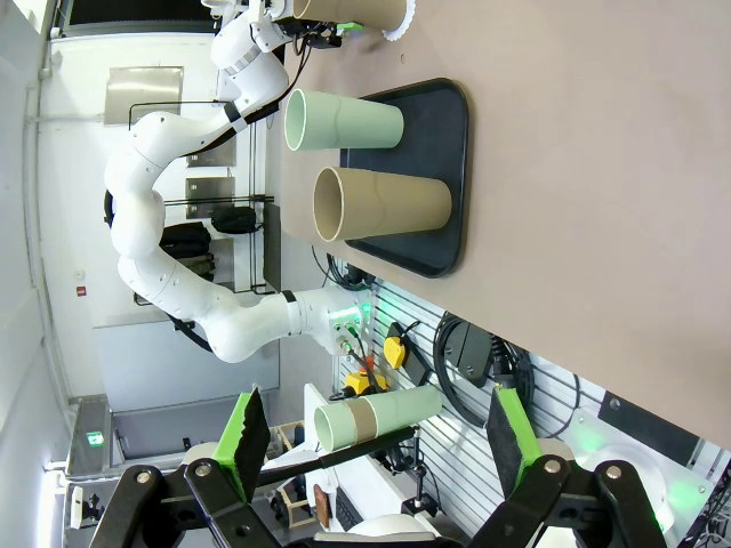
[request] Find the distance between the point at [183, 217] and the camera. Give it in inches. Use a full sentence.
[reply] As far as I can tell, the point at [183, 217] is 153.9 in from the camera.
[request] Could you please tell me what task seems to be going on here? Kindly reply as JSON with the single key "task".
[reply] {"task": "handling cups and arranging them on or around a dark tray using robot arms"}
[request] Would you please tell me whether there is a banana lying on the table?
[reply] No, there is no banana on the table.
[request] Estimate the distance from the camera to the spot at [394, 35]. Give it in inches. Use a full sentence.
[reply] The spot at [394, 35] is at a depth of 22.2 in.
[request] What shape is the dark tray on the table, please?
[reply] The dark tray is rectangular with rounded corners.
